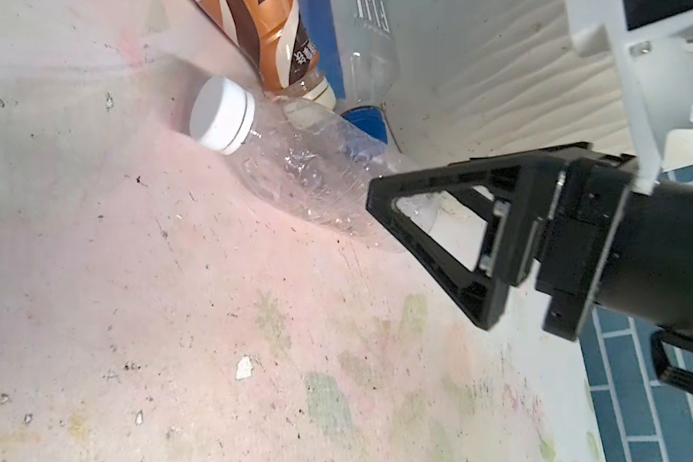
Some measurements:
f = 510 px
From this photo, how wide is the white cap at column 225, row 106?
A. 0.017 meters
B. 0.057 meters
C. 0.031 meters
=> C. 0.031 meters
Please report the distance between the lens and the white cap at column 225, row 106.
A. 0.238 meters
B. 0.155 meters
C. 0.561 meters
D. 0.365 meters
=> A. 0.238 meters
